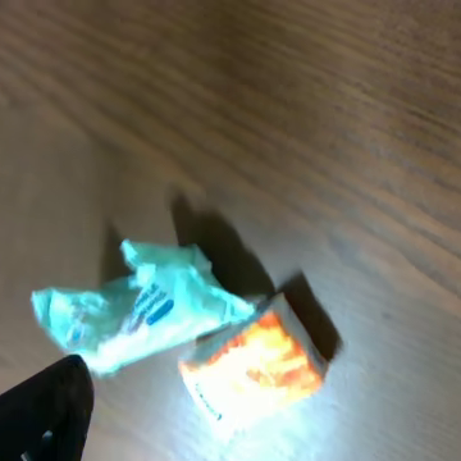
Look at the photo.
Q: Ignore everything else; how wide is the orange packet? Tell me briefly.
A: 2.1 in, roughly.
Q: Figure out the length of the orange packet. Tell me briefly.
A: close to 3.0 in
